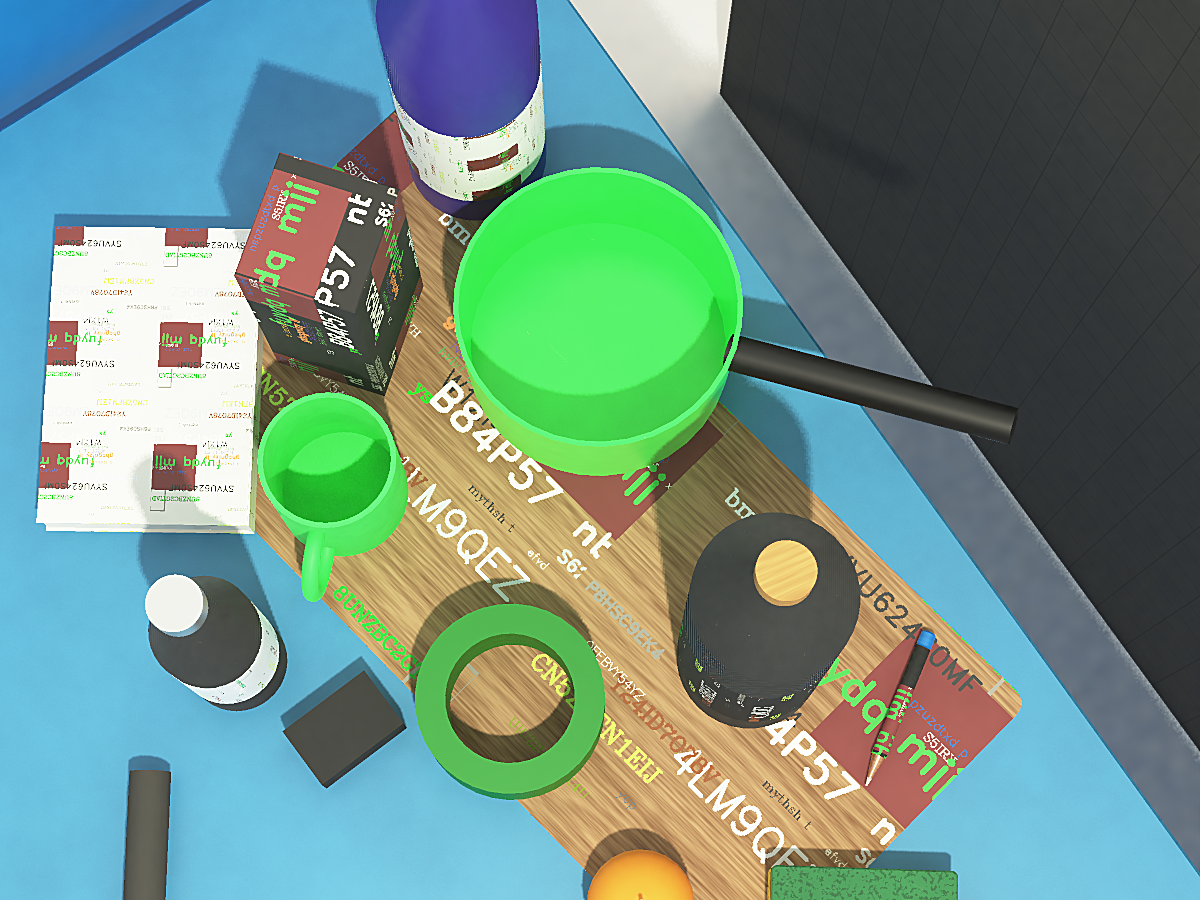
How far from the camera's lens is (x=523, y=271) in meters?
1.550

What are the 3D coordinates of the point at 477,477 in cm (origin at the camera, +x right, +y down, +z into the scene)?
(-7.6, 1.7, 152.6)

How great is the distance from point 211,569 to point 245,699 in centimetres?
9.9

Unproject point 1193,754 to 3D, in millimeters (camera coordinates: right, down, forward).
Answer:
(568, 292, 2370)

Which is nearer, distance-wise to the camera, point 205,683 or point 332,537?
point 205,683

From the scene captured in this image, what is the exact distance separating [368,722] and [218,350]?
0.811 ft

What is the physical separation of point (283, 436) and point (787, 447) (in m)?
0.310

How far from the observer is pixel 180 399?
150.9cm

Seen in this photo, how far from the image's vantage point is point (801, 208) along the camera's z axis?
2488 millimetres

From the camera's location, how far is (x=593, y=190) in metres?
1.500

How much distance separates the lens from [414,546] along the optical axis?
4.977 feet

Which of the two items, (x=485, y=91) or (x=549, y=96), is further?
(x=549, y=96)

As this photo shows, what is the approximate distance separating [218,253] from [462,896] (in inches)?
16.55

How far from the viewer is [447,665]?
1453mm

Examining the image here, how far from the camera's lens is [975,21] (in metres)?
1.766

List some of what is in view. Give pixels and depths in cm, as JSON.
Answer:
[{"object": "block", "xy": [344, 729], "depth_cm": 146.7}]

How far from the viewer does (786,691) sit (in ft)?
4.326

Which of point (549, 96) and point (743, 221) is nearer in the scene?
point (549, 96)
